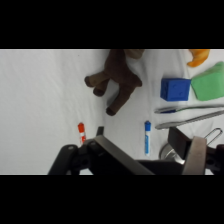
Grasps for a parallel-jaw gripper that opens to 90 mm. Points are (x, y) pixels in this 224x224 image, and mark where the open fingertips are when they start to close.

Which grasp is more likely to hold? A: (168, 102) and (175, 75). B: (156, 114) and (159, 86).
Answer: A

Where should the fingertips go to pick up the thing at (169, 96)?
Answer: [[160, 99], [186, 78]]

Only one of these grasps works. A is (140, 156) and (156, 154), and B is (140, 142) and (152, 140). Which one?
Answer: B

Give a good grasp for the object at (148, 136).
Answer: [[141, 139], [152, 138]]

